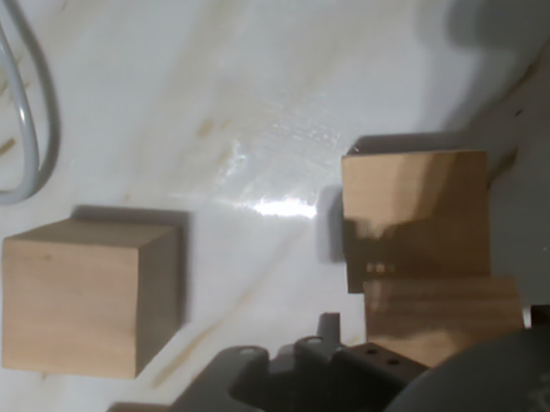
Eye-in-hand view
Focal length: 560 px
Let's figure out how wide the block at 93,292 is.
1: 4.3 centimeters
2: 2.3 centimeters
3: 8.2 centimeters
3
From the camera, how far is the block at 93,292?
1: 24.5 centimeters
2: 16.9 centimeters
1
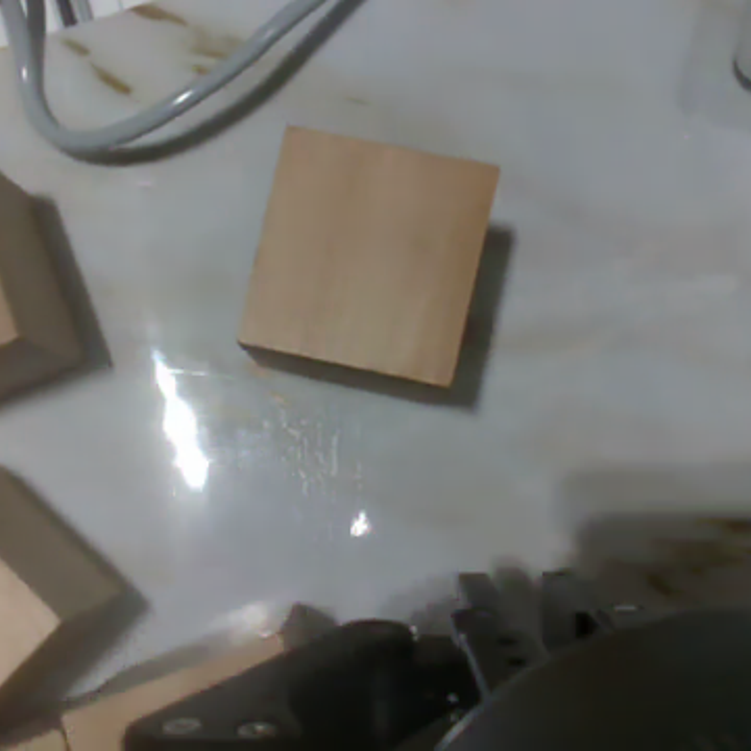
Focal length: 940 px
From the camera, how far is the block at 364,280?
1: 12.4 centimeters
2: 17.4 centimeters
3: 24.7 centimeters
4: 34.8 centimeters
3
